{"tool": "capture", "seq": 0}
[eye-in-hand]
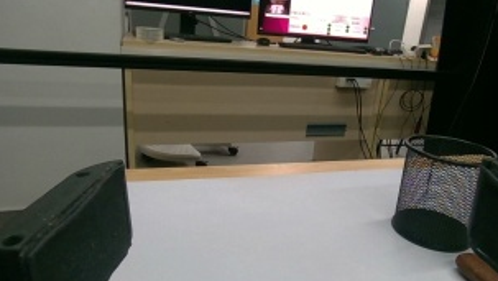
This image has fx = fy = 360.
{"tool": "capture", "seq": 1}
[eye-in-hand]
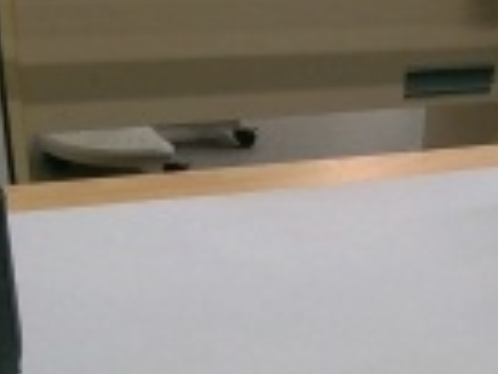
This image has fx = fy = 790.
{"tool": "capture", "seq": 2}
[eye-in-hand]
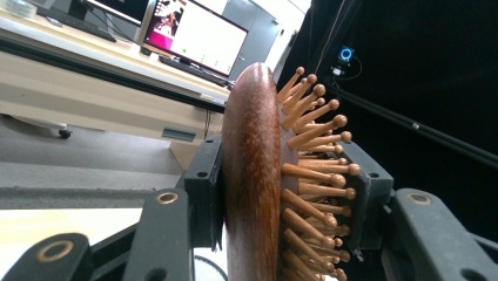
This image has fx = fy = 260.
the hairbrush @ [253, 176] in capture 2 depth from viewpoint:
0.07 metres.
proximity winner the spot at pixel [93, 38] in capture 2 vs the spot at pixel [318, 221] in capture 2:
The spot at pixel [318, 221] in capture 2.
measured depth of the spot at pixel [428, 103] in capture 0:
1.77 metres.
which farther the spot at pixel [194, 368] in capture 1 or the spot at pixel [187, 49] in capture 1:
The spot at pixel [187, 49] in capture 1.
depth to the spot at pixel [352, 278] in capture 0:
0.30 metres.
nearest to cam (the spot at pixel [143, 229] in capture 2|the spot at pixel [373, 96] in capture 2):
The spot at pixel [143, 229] in capture 2.
